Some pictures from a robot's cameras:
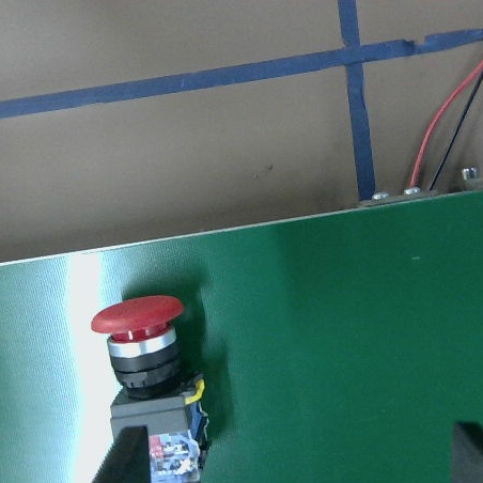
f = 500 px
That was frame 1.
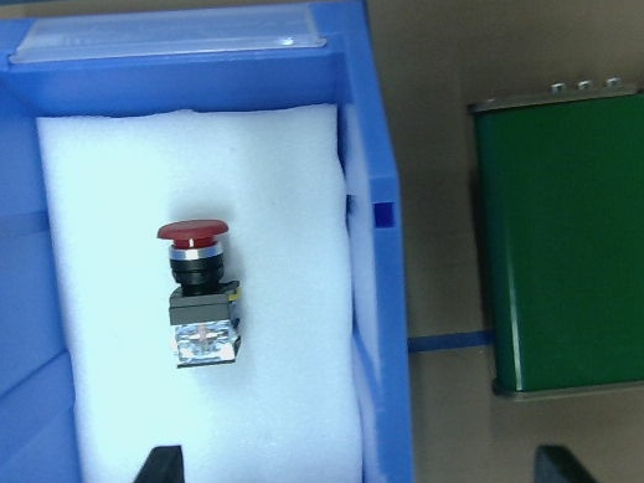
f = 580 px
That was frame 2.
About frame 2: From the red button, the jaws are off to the right as seen in the photo.
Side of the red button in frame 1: left.
